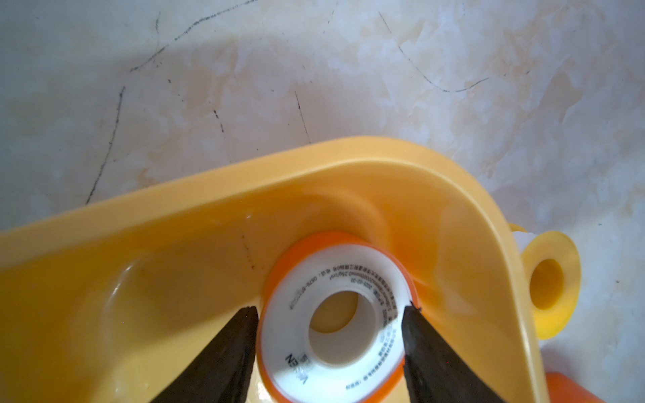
From the wrist camera, does the yellow spool show up left or right of the gripper? -> Right.
By how much should the gripper move forward to bring its tips level with the yellow spool? -> 0.038 metres.
